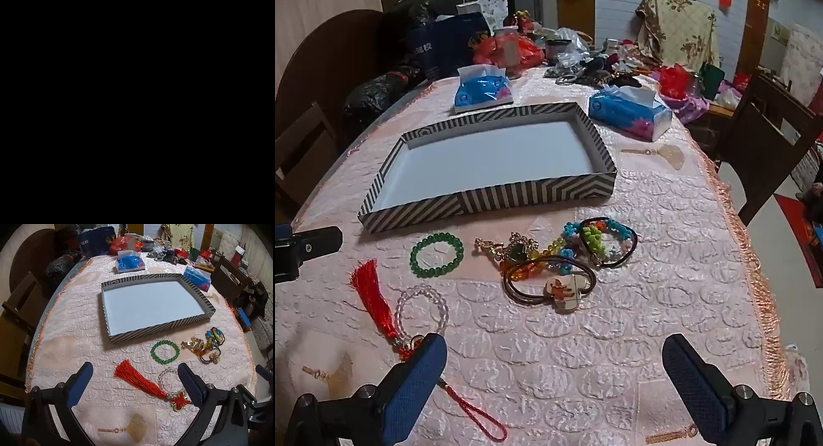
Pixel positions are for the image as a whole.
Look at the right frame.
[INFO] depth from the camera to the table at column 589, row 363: 18.1 cm
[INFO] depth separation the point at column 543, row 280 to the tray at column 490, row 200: 5.1 cm
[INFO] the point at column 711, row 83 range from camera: 148.5 cm
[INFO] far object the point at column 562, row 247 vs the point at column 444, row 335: the point at column 562, row 247
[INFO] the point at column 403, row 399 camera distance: 6.0 cm
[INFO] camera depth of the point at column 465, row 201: 28.2 cm
